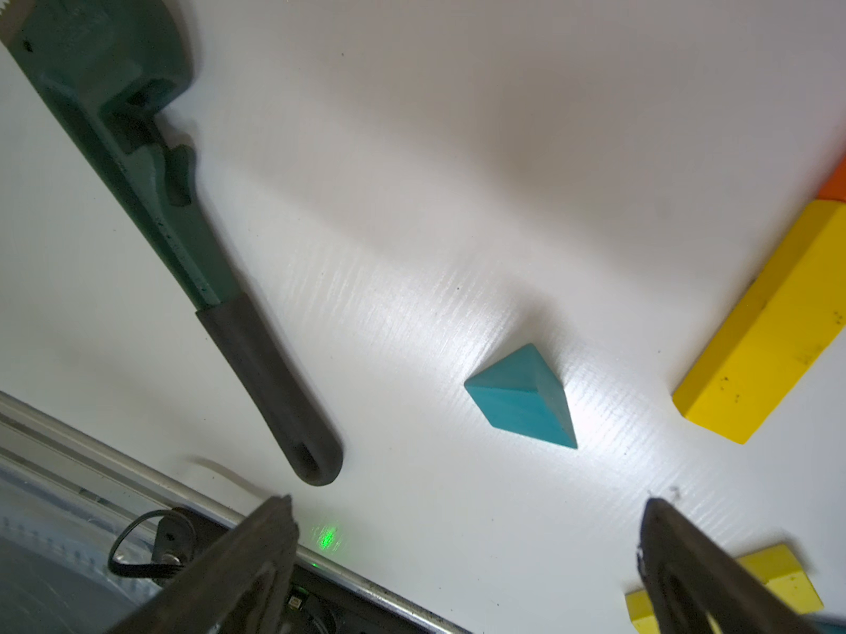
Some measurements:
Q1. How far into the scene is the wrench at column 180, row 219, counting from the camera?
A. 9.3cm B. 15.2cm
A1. B

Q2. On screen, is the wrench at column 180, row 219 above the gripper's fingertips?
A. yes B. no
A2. A

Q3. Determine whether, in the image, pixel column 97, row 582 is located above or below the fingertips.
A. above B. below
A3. B

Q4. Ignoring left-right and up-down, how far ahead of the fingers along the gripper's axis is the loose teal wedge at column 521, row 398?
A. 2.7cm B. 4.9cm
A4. B

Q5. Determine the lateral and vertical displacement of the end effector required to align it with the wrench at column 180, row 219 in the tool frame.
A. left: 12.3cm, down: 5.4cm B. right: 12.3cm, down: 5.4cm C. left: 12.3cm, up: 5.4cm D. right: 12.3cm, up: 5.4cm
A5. C

